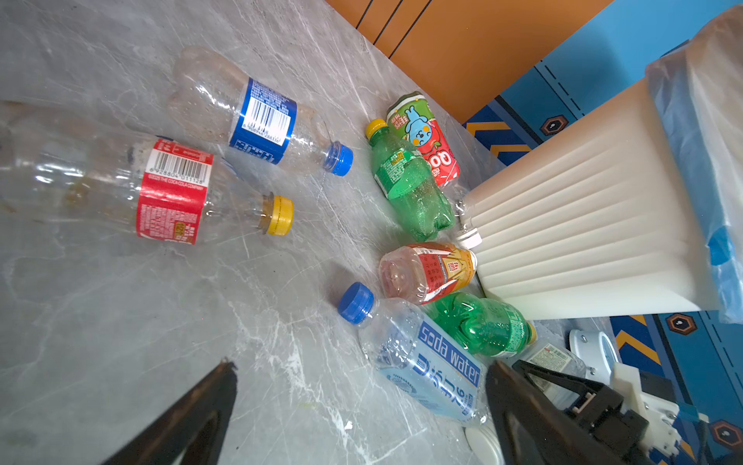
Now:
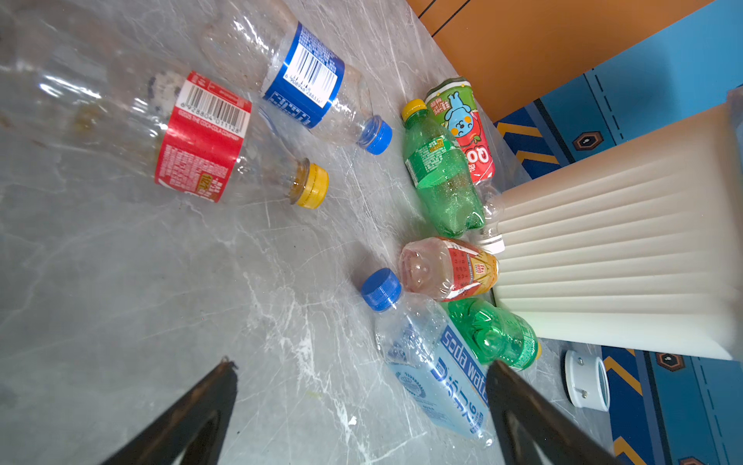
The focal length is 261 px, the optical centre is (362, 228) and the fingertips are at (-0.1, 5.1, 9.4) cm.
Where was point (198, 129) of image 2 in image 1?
[167, 187]
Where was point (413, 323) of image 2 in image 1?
[396, 325]
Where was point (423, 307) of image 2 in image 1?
[398, 311]
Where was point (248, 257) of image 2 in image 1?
[231, 288]
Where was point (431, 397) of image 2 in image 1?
[421, 391]
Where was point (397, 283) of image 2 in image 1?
[370, 294]
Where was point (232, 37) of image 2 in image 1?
[192, 104]
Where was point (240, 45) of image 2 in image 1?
[200, 108]
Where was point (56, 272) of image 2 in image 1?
[62, 326]
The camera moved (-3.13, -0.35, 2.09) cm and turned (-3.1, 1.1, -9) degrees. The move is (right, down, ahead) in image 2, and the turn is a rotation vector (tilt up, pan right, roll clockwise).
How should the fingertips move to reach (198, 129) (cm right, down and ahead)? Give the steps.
Match in image 1: (167, 187)
Lens distortion: small
Corrected for the turn = (167, 187) rotated by (3.1, -1.1, 9) degrees = (167, 140)
Parallax in x = 167 - 198 = -31 px
Pixels from centre = 167 - 362 = -195 px
Depth = (focal length × move right - pixels from centre × move ahead) / parallax = (261 × (-3.13) - (-195) × 2.09) / (-31) = (-816.93 - (-407.55)) / (-31) = -409.38 / (-31) = 13.2 cm
Right of the camera ≈ -8.3 cm
Down from the camera ≈ -4.7 cm
Offset = (right, down, depth) - fingertips = (-8.3, -4.7, 13.2) - (-0.1, 5.1, 9.4) = (-8.2, -9.8, 3.8) cm
Would closing now pinch that exact spot? no
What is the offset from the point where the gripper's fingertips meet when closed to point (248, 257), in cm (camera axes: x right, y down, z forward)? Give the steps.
Match in image 1: (231, 288)
Lens distortion: small
Corrected for the turn = (231, 288) rotated by (3.1, -1.1, 9) degrees = (219, 252)
Parallax in x = 219 - 248 = -29 px
Pixels from centre = 219 - 362 = -143 px
Depth = (focal length × move right - pixels from centre × move ahead) / parallax = (261 × (-3.13) - (-143) × 2.09) / (-29) = (-816.93 - (-298.87)) / (-29) = -518.06 / (-29) = 17.9 cm
Right of the camera = (x - centre x) × depth / focal length = (248 - 362) × 17.9 / 261 = -7.8 cm
Down from the camera = (y - centre y) × depth / focal length = (257 - 228) × 17.9 / 261 = 2.0 cm
Offset = (right, down, depth) - fingertips = (-7.8, 2.0, 17.9) - (-0.1, 5.1, 9.4) = (-7.7, -3.1, 8.5) cm
Would closing now pinch that exact spot? no
